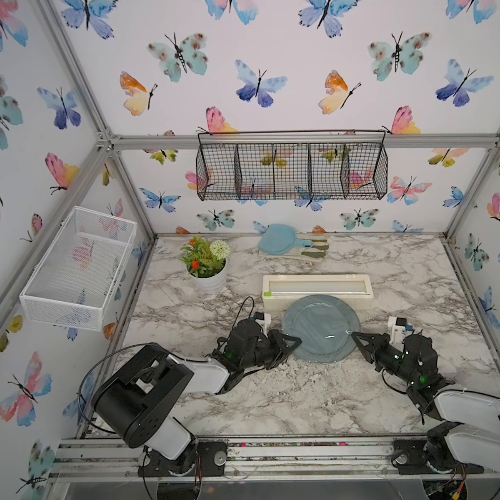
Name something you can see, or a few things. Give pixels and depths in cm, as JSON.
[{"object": "white pot with plant", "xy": [206, 263], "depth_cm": 94.9}, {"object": "aluminium base rail", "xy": [279, 457], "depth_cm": 76.7}]
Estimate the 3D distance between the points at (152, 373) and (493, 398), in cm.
57.2
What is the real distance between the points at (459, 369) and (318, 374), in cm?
40.5
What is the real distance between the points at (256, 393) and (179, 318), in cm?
35.2
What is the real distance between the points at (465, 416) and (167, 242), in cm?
107.7
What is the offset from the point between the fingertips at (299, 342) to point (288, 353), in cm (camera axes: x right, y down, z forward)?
-3.1, 0.9, -7.0
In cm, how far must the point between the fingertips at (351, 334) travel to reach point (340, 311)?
8.2
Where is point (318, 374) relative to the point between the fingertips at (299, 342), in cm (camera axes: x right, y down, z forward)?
5.3, 9.5, 1.9
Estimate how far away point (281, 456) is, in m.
0.767
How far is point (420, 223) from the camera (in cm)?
123.2
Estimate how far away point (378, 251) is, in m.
1.183
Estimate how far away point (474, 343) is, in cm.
94.9
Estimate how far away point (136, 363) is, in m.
0.490
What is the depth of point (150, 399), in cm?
45.5
